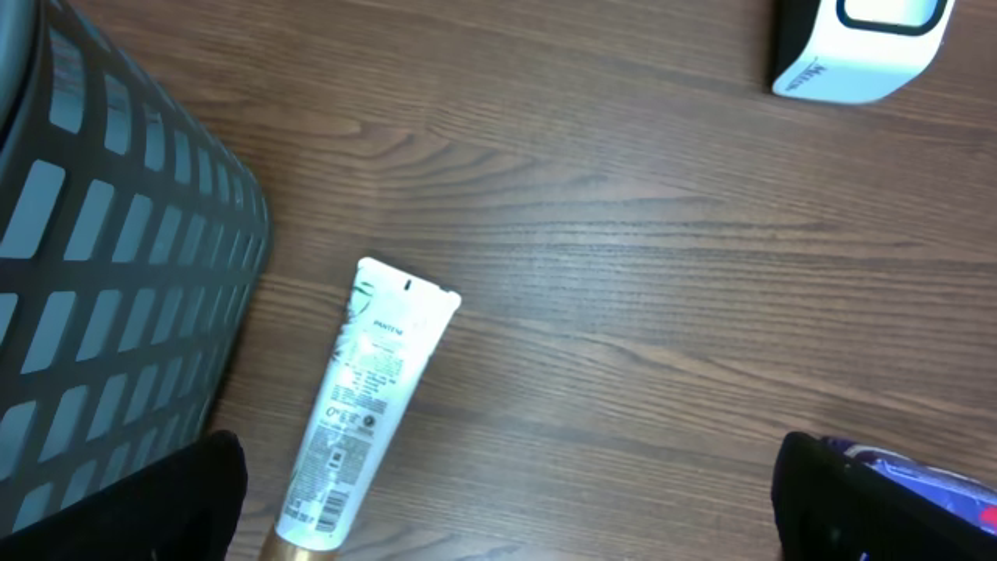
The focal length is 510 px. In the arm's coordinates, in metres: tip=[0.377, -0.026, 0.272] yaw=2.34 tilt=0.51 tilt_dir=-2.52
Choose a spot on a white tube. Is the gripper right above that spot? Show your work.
White tube: at (399, 309)
Where the gripper would land: (467, 343)
Gap right in the picture: about -0.048 m
Gap up in the picture: about 0.025 m
Picture right, in the arm's axes = (cos(yaw), sin(yaw)) = (cos(2.34), sin(2.34)) = (-0.696, 0.718)
Picture up, in the arm's axes = (-sin(yaw), cos(yaw)) = (-0.718, -0.696)
Move = gap right * picture right + gap up * picture up = -0.048 * (-0.696, 0.718) + 0.025 * (-0.718, -0.696) = (0.015, -0.052) m
Goal = tip + move = (0.377, -0.026) + (0.015, -0.052) = (0.392, -0.078) m
Length of the move = sqrt(0.015^2 + (-0.052)^2) = 0.054 m
Lined up (within 0.02 m)? 0.054 >= 0.02, so no
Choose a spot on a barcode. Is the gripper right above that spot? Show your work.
Barcode: at (334, 505)
Where the gripper would land: (467, 343)
Gap right in the picture: about -0.085 m
Gap up in the picture: about -0.102 m
Picture right, in the arm's axes = (cos(yaw), sin(yaw)) = (cos(2.34), sin(2.34)) = (-0.696, 0.718)
Picture up, in the arm's axes = (-sin(yaw), cos(yaw)) = (-0.718, -0.696)
Move = gap right * picture right + gap up * picture up = -0.085 * (-0.696, 0.718) + (-0.102) * (-0.718, -0.696) = (0.132, 0.010) m
Goal = tip + move = (0.377, -0.026) + (0.132, 0.010) = (0.509, -0.016) m
Length of the move = sqrt(0.132^2 + 0.010^2) = 0.132 m
Lined up (within 0.02 m)? 0.132 >= 0.02, so no
